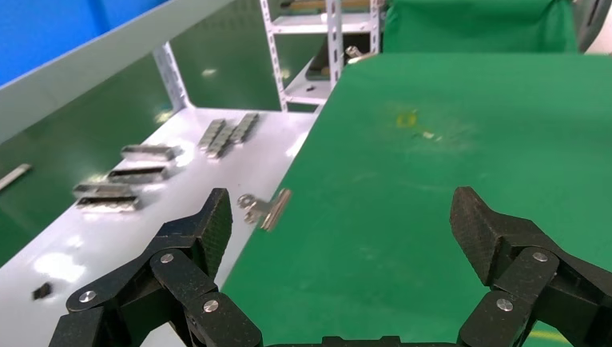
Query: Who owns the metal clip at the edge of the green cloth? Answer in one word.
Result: Unknown
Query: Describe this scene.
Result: A green cloth covers a work surface, with a silvery metal clip at its left edge. To the left, several small metallic pieces sit on a white shelf, and more white shelving stands in the background. The two black fingers of a gripper reach in from the bottom corners.
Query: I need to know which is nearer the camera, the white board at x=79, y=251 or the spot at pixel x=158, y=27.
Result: The spot at pixel x=158, y=27.
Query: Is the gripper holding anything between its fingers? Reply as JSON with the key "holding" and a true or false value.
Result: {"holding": false}
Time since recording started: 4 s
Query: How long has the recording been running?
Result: The recording has been running for 4 seconds.
